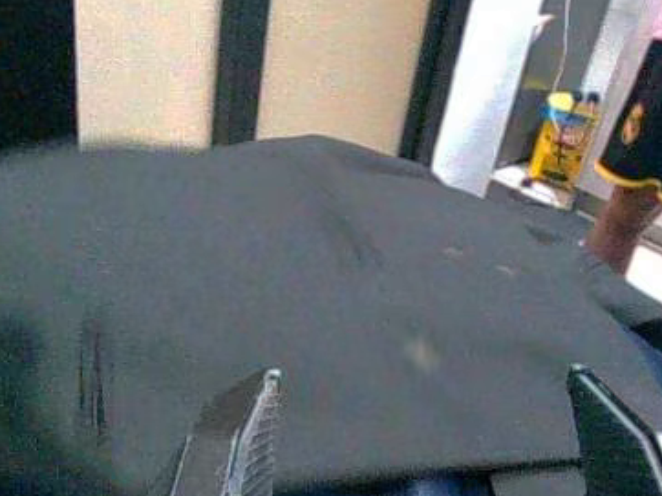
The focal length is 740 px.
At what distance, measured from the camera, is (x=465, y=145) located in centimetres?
110.8

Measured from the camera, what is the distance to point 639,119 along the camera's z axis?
108.0 cm

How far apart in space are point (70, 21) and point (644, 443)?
1.346 ft

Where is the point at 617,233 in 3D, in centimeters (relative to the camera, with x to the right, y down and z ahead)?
(46.0, -2.2, 118.8)

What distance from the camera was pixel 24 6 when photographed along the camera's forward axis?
0.40 m

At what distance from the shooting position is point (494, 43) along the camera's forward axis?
105.4 centimetres

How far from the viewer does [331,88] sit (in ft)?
3.07

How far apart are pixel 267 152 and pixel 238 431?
24.9 centimetres

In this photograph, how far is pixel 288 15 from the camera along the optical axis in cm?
85.9

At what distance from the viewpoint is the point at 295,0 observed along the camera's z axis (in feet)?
2.82

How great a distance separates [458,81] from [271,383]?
3.211ft

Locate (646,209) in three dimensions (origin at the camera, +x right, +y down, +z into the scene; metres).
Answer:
(0.486, -0.058, 1.139)

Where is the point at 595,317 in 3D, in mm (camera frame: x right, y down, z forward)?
(98, 26, 273)

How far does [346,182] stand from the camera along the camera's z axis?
0.32 m

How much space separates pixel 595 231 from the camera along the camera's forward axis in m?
1.24
